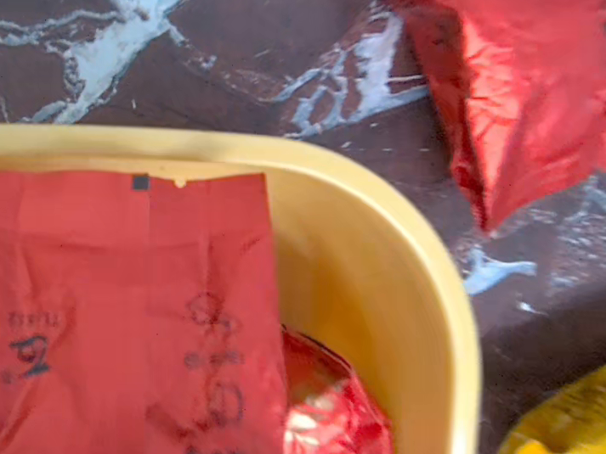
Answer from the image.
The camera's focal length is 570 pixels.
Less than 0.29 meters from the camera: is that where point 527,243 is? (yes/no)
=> Yes
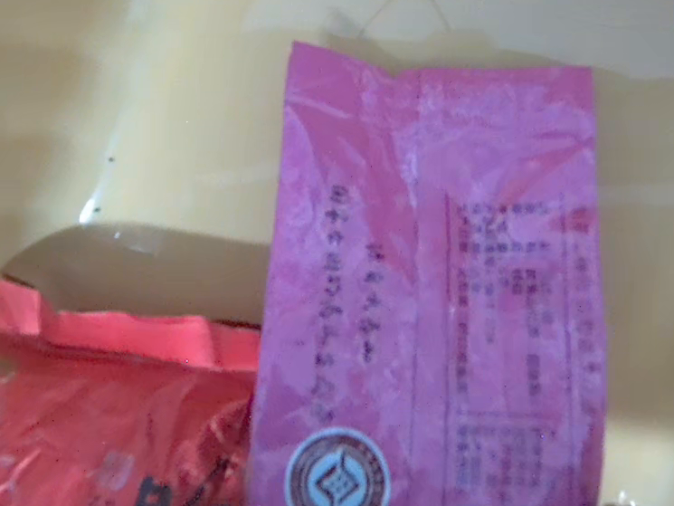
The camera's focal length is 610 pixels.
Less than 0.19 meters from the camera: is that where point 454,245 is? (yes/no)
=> Yes
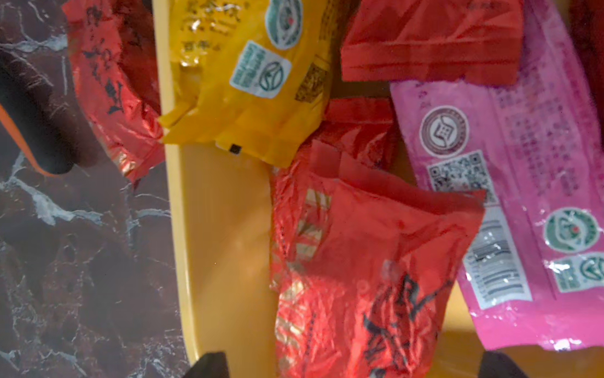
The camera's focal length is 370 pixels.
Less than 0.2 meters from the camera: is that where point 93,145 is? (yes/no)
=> No
